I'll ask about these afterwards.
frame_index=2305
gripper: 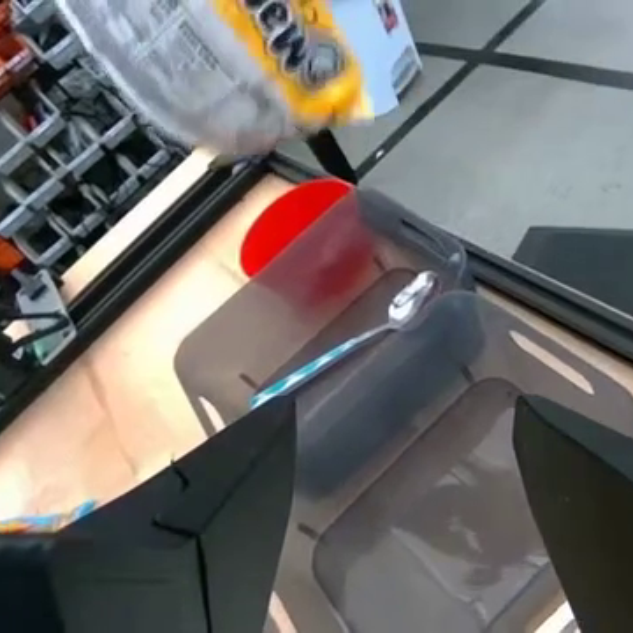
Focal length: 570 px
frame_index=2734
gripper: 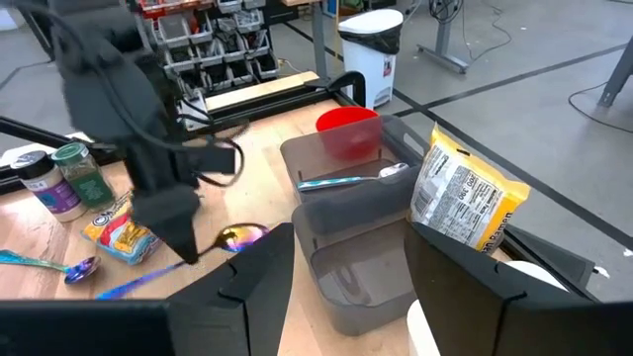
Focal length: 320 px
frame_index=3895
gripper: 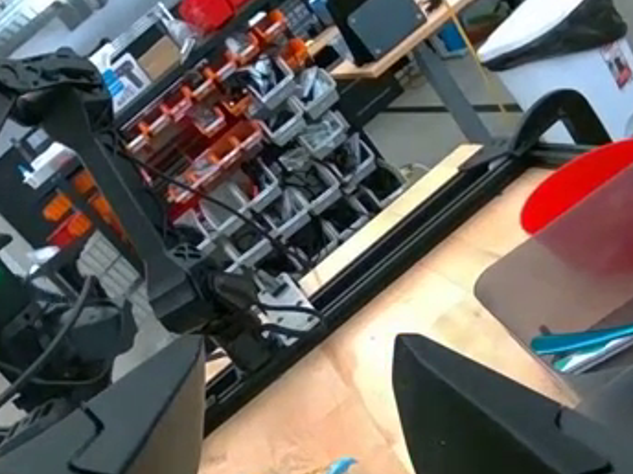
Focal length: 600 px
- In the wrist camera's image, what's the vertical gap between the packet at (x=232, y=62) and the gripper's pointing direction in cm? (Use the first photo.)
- Up: 6.9 cm.
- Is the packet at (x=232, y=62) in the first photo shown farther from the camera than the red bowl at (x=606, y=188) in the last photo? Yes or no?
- No.
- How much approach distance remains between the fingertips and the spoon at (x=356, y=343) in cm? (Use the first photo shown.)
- Approximately 30.7 cm.
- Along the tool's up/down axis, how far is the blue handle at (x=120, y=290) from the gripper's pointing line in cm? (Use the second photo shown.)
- Down: 21.7 cm.
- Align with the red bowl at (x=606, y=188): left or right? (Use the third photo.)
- Right.
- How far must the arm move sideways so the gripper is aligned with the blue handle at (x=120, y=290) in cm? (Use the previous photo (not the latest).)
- Left: 26.4 cm.
